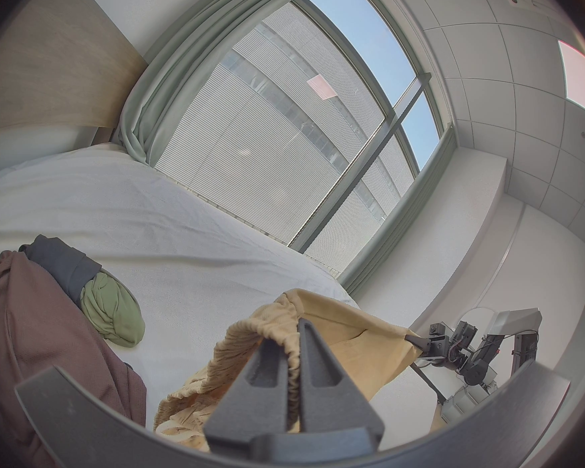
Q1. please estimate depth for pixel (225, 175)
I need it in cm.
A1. 112.7

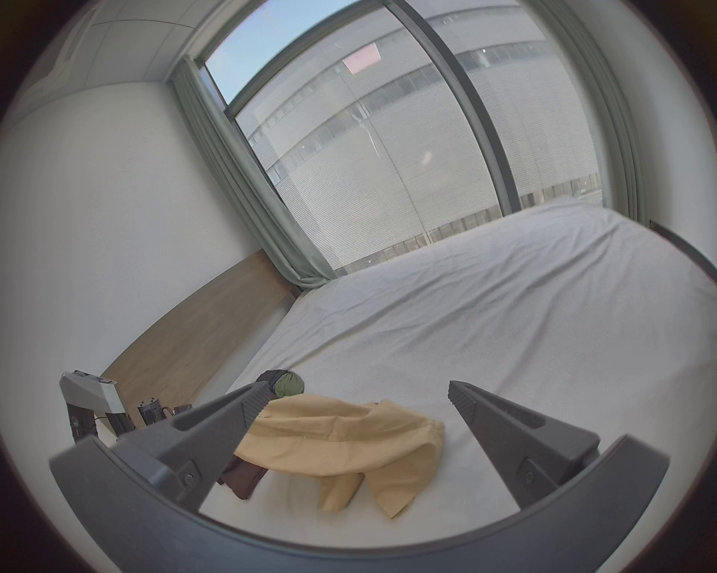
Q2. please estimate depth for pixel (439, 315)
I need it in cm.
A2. 56.6

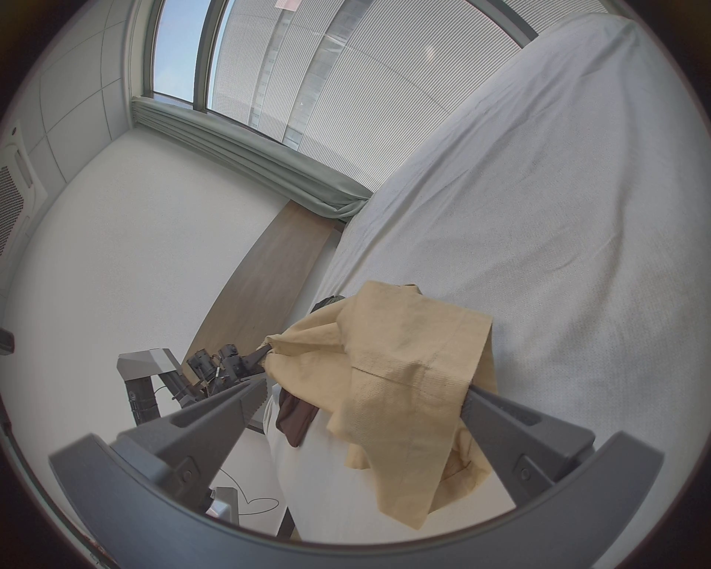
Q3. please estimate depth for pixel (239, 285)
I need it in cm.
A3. 97.1

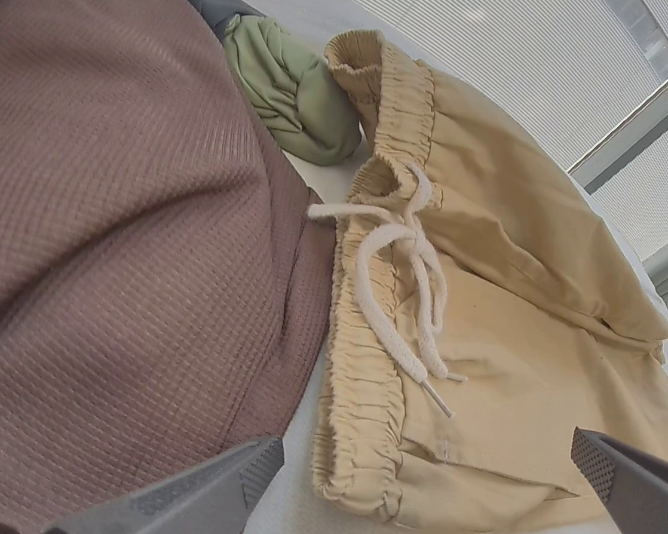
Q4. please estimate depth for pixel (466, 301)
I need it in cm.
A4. 17.4

